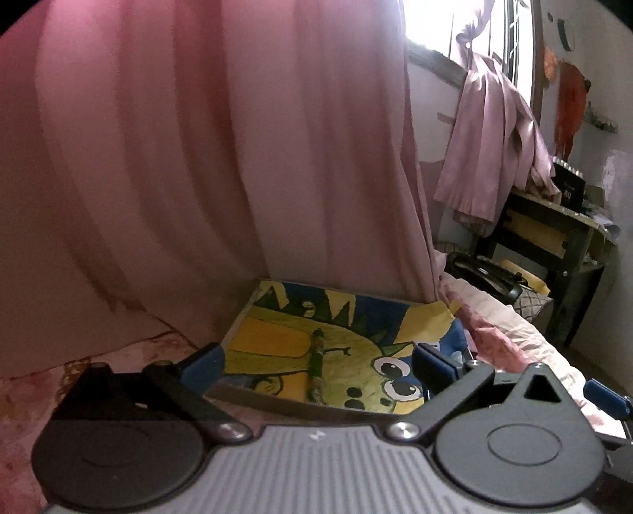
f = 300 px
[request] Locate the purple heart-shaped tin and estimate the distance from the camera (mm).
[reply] Purple heart-shaped tin not visible.
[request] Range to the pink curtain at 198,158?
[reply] Approximately 390 mm.
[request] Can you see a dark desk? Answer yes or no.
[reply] Yes.
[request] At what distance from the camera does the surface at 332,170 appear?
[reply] Approximately 445 mm.
